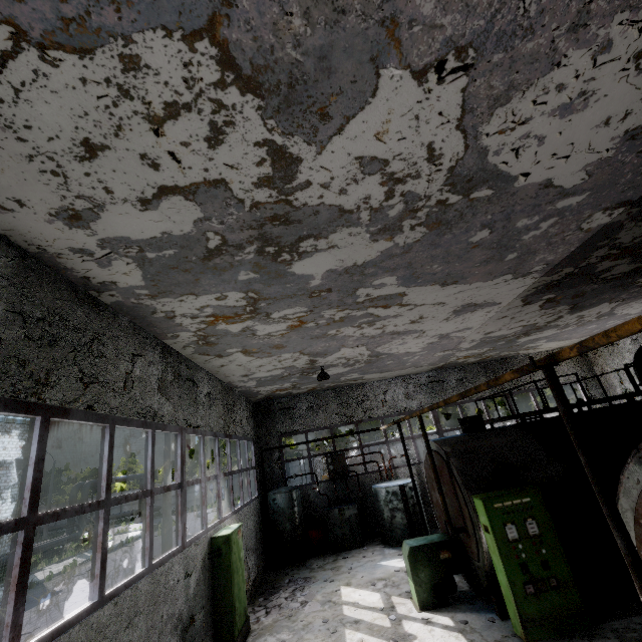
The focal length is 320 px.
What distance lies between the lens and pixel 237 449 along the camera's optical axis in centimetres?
1236

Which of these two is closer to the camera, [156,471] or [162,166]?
[162,166]

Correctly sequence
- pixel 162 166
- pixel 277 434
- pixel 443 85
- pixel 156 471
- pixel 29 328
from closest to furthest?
pixel 443 85, pixel 162 166, pixel 29 328, pixel 277 434, pixel 156 471

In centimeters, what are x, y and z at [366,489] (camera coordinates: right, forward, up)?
(215, 1515, -793)

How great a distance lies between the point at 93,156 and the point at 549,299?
10932mm

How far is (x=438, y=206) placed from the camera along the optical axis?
15.1ft

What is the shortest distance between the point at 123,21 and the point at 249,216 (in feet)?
6.86

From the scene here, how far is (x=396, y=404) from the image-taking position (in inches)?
652

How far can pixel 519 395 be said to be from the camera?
33.4 metres

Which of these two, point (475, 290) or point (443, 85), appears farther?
point (475, 290)

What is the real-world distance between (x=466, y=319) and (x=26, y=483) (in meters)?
10.1

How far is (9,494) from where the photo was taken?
27.0 meters

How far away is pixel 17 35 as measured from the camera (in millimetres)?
2164

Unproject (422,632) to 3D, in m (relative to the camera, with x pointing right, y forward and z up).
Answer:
(2.22, 7.01, -6.80)

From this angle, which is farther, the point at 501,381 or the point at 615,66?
the point at 501,381

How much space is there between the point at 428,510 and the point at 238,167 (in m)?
16.5

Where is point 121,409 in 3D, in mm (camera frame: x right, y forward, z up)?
(-3339, 5383, -1489)

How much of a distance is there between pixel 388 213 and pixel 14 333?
4824 mm

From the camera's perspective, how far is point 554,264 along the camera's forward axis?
716 cm

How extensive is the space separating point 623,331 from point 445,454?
679cm

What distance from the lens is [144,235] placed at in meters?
4.11

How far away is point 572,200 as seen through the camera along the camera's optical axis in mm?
5023

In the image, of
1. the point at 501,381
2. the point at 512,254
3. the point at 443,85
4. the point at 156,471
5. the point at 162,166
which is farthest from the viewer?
the point at 156,471
